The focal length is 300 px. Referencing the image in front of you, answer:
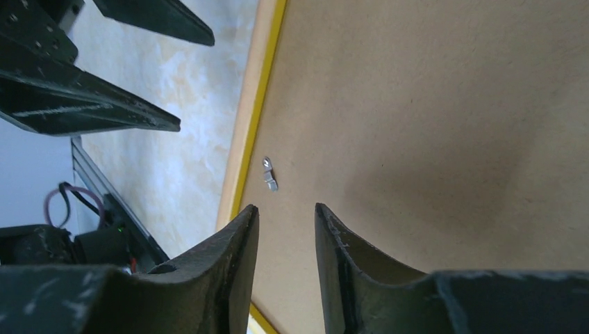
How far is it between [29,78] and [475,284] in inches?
6.84

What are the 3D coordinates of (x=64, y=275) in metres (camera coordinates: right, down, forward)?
(-0.026, 0.012, 0.033)

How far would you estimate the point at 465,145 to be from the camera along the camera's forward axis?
0.396 feet

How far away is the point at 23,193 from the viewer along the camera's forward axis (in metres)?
0.584

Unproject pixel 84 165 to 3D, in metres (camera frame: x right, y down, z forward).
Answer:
(-0.404, -0.007, 0.570)

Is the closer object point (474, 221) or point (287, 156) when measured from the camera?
point (474, 221)

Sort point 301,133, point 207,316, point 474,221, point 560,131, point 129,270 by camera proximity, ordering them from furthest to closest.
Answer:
1. point 129,270
2. point 301,133
3. point 474,221
4. point 560,131
5. point 207,316

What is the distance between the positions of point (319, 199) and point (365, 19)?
9.6 centimetres

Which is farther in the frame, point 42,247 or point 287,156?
point 42,247

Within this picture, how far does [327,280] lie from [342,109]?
86 millimetres

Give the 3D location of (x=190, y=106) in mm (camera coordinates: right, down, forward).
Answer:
(-96, -58, 276)

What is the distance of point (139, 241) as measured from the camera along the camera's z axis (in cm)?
40.6

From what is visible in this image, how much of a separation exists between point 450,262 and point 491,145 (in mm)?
54

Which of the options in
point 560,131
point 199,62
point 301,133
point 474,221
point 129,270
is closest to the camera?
point 560,131

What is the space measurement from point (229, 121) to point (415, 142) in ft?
0.499

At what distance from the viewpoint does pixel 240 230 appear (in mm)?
108

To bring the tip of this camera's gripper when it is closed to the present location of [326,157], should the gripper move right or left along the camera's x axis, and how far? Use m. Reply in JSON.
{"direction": "right", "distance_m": 0.022}

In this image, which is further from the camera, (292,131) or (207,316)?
(292,131)

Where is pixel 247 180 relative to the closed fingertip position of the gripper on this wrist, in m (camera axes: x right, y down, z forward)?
(-0.030, -0.012, 0.069)

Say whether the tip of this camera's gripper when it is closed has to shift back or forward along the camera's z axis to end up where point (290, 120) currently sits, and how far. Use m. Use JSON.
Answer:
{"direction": "forward", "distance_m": 0.032}

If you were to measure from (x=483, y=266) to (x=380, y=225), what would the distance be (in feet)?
0.153

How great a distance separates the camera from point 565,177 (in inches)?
4.02

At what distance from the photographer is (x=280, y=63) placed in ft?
0.585

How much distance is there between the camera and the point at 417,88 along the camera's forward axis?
12.9 centimetres

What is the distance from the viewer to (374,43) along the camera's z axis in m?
0.138

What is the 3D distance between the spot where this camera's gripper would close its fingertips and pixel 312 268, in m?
0.061

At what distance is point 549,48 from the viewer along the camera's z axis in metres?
0.100
